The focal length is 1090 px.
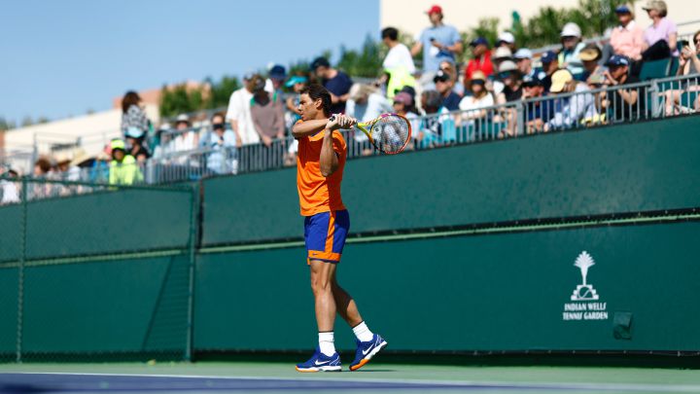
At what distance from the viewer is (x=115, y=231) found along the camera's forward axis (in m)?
14.1

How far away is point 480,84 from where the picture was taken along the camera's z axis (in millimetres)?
12227

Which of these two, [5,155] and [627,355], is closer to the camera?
[627,355]

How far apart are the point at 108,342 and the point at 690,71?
7.86 meters

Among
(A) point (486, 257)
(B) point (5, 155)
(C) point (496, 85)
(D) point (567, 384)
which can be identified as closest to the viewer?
(D) point (567, 384)

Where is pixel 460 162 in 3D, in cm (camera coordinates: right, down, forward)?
(109, -34, 1075)

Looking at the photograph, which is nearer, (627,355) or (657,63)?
(627,355)

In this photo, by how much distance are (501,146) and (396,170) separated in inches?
53.5

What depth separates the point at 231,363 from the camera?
42.0 ft

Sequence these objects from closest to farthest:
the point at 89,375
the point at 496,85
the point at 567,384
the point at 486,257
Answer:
the point at 567,384 < the point at 89,375 < the point at 486,257 < the point at 496,85

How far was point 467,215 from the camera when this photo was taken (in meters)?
10.6

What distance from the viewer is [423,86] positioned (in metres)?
15.6

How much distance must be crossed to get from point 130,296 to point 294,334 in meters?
2.67

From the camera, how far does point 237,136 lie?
13891 mm

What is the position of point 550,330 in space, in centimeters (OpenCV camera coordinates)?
(182, 121, 985)

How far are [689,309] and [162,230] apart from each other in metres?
6.98

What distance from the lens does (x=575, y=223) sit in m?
9.84

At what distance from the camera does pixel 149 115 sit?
50.6 meters

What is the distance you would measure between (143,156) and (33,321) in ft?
8.87

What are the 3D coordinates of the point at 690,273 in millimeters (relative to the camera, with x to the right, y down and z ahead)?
(2829, 638, 9031)

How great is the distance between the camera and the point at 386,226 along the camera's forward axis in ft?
37.1

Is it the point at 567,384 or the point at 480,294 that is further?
the point at 480,294

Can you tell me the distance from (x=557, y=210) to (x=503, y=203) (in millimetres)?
597
